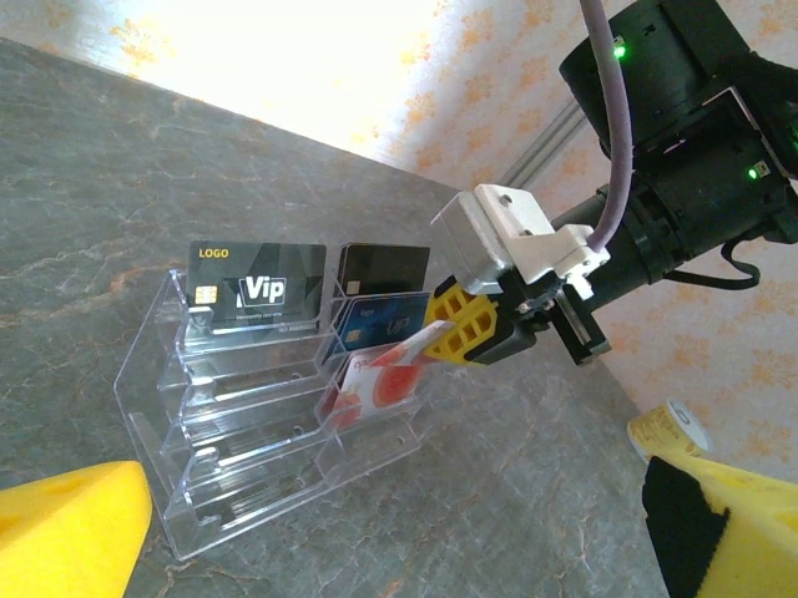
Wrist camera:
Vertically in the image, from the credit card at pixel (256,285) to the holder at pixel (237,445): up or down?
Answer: down
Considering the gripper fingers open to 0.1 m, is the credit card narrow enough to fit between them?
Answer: yep
